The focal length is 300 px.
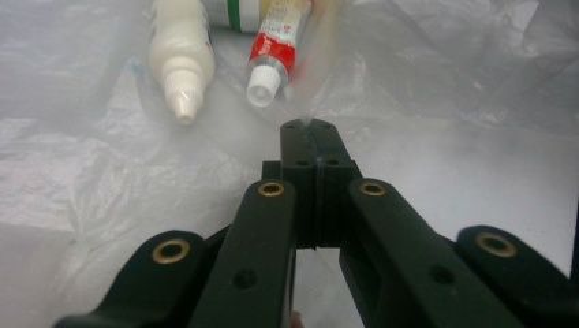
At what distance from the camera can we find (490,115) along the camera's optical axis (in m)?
0.169

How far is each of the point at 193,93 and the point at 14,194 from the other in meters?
0.076

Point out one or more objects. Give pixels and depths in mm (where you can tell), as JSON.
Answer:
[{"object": "bottle", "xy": [182, 62], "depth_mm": 135}, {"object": "bag film", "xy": [310, 112]}]

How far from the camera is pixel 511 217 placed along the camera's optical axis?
12.9cm

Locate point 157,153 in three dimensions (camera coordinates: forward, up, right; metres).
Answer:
(0.129, 0.005, -0.058)

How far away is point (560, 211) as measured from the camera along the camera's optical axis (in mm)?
135

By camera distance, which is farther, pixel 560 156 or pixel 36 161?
pixel 560 156

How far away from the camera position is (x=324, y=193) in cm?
8.6

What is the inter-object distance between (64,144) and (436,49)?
0.220m

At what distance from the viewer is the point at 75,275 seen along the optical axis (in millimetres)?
98

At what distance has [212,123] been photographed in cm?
14.2

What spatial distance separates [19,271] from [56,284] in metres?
0.012

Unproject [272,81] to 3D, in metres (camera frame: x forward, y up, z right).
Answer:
(0.147, 0.041, -0.009)

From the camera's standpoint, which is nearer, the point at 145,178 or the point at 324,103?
the point at 145,178

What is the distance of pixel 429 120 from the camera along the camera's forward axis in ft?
0.529

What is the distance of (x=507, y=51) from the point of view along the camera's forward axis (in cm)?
20.8

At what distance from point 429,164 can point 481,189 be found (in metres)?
0.025

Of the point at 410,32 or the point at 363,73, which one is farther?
the point at 410,32
